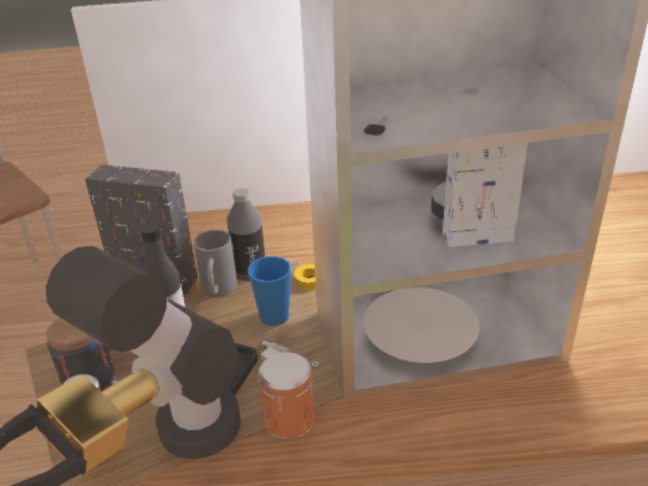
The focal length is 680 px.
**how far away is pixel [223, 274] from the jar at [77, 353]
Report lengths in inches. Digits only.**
12.3

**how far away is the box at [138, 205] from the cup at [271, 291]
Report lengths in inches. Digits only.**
11.2

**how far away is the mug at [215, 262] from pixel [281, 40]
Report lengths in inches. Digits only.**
18.3

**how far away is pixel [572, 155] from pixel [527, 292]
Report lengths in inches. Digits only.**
11.6

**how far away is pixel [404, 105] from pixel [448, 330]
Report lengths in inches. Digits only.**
16.0

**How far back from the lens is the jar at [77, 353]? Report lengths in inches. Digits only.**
40.3

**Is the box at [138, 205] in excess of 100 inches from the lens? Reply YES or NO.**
NO

